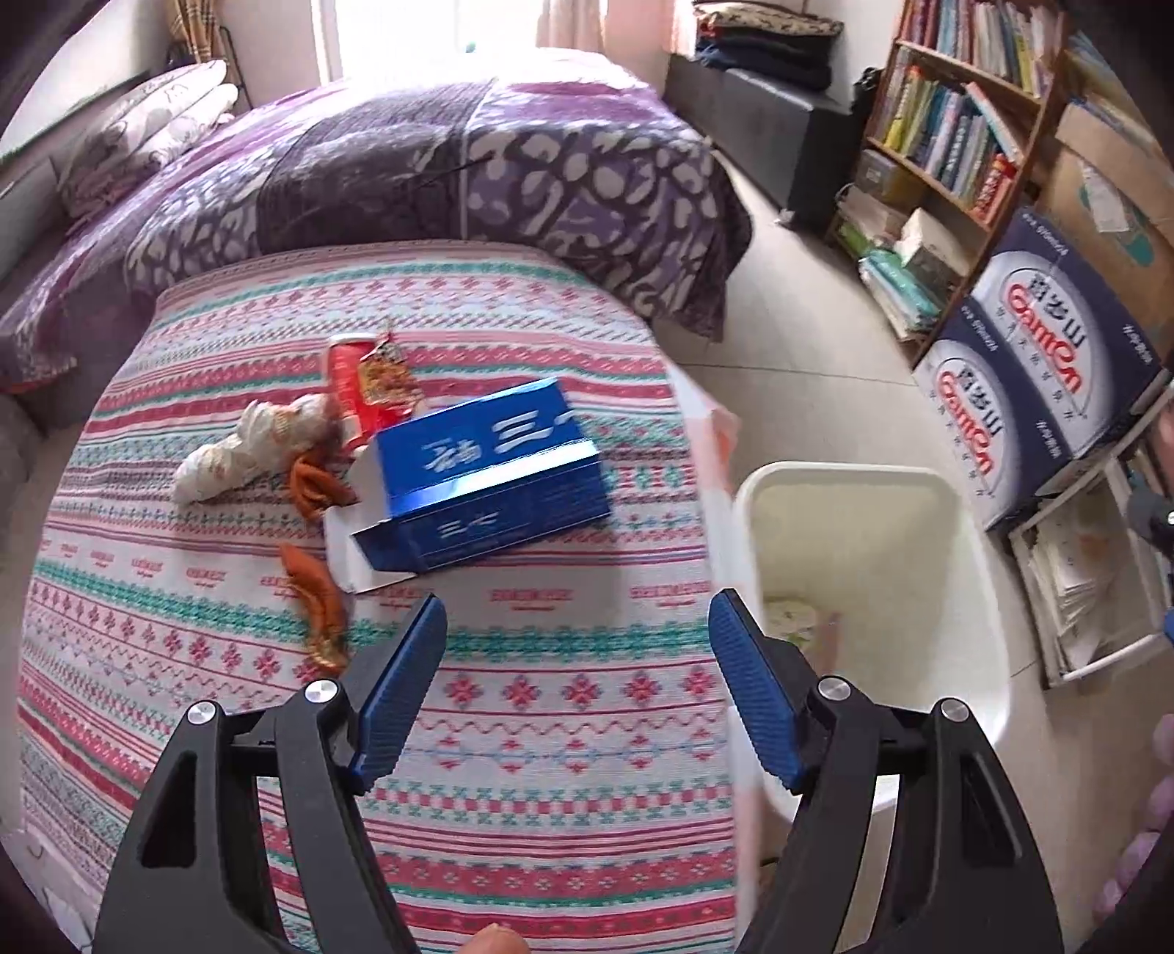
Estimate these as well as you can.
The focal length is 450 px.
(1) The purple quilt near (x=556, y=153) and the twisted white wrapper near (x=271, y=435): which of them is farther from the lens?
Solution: the purple quilt
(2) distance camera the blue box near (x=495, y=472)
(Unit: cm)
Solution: approx. 21 cm
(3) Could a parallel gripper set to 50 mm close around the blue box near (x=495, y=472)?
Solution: no
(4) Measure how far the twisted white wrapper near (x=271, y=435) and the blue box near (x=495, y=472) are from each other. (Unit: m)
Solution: approx. 0.15 m
